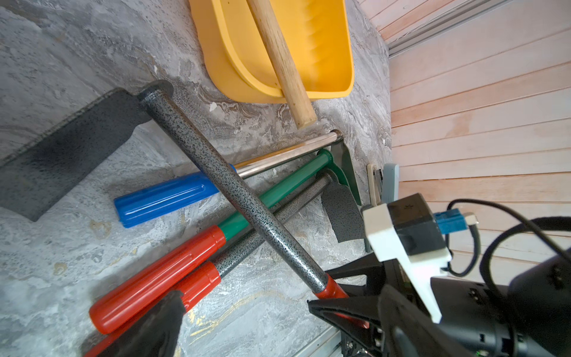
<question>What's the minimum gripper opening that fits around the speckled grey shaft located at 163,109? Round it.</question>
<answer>about 2 centimetres</answer>
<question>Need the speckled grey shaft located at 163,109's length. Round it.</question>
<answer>about 22 centimetres</answer>
